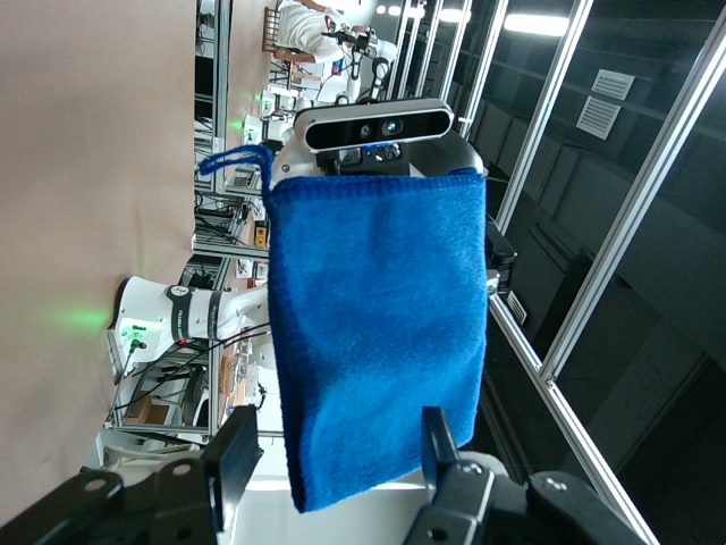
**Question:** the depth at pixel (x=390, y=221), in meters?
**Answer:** 0.167 meters

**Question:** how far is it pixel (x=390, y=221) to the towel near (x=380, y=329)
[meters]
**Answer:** 0.042 meters

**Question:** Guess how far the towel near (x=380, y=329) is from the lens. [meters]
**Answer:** 0.171 meters

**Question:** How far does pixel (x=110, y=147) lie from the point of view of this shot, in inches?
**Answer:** 32.8 inches

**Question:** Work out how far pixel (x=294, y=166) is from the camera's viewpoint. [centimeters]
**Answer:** 30.9 centimeters

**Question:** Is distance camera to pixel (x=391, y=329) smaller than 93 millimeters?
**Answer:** nope

